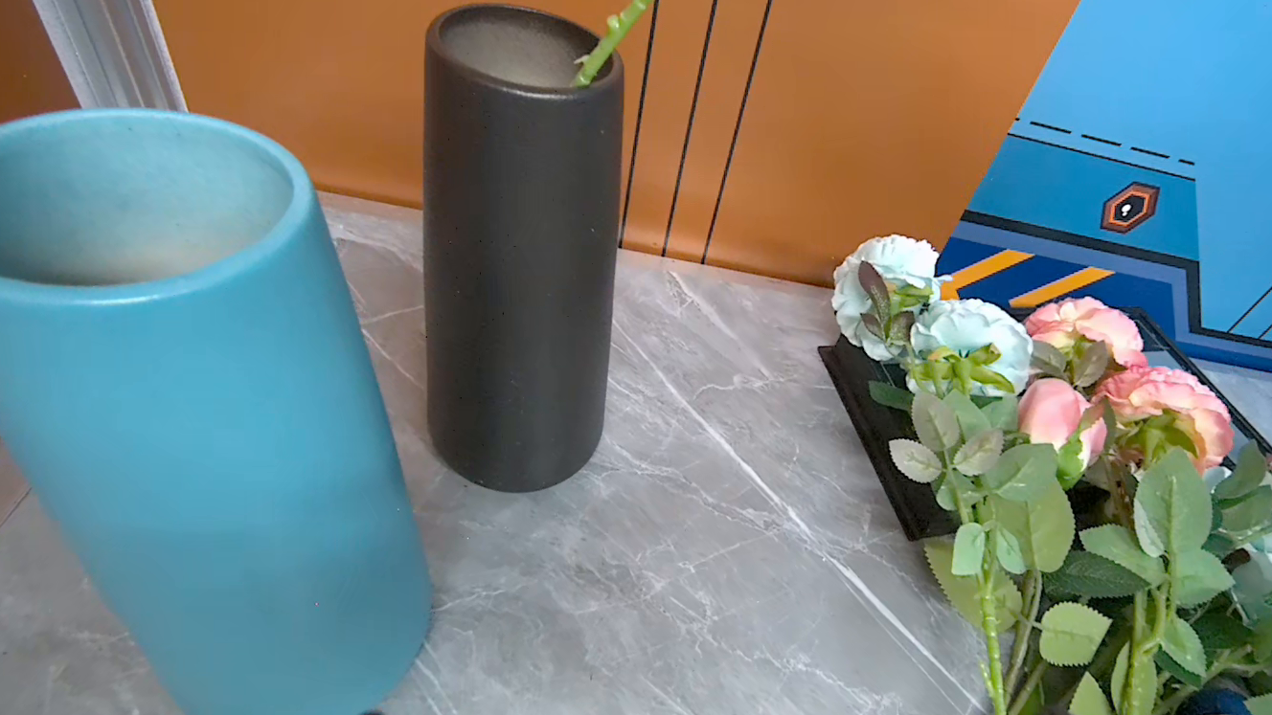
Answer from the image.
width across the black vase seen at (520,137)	7.7 centimetres
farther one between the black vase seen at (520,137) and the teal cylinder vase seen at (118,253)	the black vase
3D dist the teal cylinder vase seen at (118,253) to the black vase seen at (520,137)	11.5 centimetres
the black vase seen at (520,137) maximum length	21.6 centimetres
